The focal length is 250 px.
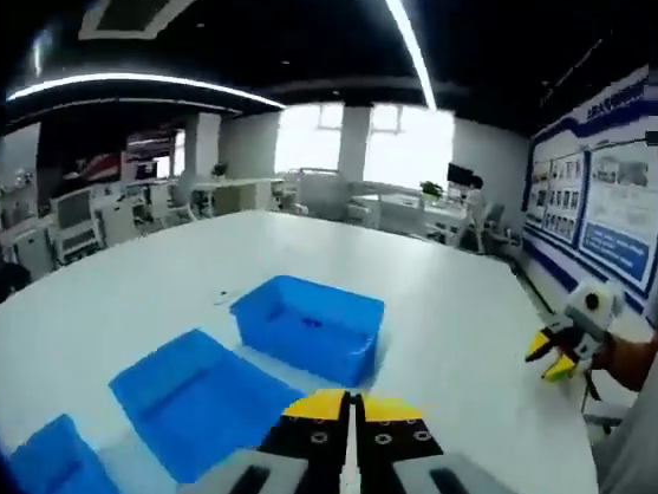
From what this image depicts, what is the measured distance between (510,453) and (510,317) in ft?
1.08

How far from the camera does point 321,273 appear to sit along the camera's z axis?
0.52 meters

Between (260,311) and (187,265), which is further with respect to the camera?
(187,265)

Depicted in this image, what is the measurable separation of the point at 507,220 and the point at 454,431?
4511 mm

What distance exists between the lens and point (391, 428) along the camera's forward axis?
0.07 metres

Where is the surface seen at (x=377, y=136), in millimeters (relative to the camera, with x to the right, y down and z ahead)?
(862, -2087, 4272)

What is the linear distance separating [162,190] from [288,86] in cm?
273.9

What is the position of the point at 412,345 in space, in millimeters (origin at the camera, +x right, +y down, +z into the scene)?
(114, 133, 307)

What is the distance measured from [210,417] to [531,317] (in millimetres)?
589

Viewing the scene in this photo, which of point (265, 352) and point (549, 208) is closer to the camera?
point (265, 352)

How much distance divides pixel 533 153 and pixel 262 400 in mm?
4764

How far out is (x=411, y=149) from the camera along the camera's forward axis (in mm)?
4083

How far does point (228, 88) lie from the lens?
3.23 metres

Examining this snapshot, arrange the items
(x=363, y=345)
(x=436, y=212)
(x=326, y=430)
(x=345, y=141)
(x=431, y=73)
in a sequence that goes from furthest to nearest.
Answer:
1. (x=345, y=141)
2. (x=431, y=73)
3. (x=436, y=212)
4. (x=363, y=345)
5. (x=326, y=430)

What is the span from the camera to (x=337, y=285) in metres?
0.47

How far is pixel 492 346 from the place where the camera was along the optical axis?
0.30 m

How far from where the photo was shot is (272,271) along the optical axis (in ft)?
1.68

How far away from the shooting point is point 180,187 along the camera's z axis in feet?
6.57

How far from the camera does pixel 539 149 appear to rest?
2.65 m

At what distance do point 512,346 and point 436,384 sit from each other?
18.3cm

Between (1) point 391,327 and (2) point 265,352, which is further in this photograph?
(1) point 391,327

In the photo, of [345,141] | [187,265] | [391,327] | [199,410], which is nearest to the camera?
[199,410]

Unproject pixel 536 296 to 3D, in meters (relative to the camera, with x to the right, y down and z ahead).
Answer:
(2.385, 0.476, 2.082)
